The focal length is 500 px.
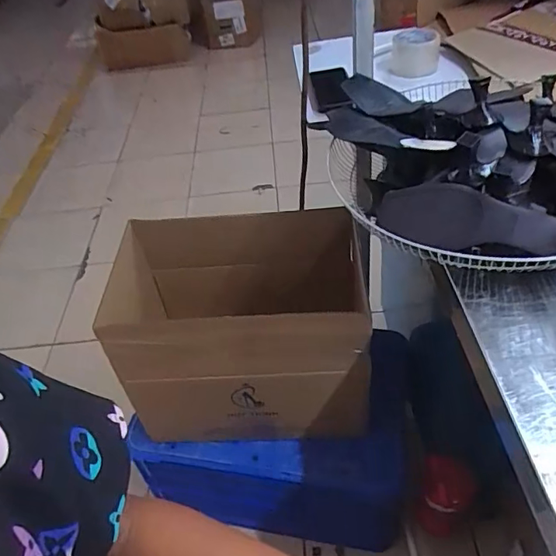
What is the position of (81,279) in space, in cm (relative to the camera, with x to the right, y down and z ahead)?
(-80.9, 0.5, 205.5)

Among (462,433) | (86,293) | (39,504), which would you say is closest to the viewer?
(39,504)

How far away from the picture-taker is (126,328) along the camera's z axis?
0.804 m

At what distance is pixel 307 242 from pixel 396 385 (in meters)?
0.408

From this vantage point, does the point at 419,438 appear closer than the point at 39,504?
No

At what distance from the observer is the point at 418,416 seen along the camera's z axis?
1.098 meters

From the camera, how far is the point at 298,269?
1.056 meters

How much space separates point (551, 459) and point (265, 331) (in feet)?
1.444

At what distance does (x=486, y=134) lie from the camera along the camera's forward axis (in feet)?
1.868

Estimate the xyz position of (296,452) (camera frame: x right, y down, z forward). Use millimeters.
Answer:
(37, 354, 1010)

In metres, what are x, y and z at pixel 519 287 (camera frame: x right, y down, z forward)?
(0.291, 0.012, 0.600)

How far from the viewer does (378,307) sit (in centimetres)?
158.3

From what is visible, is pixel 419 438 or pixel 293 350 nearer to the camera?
pixel 293 350

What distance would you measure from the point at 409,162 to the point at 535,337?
0.930 feet

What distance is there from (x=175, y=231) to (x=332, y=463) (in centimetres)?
56.4

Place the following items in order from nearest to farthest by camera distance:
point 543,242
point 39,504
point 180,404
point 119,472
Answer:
point 39,504, point 119,472, point 543,242, point 180,404

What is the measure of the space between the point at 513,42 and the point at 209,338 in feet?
2.570

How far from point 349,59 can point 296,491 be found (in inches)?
33.31

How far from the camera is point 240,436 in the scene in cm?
100.9

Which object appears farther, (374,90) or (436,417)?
(436,417)

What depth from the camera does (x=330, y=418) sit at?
109.9 centimetres

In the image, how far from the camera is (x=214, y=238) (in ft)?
3.380

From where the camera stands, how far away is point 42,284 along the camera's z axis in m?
2.176
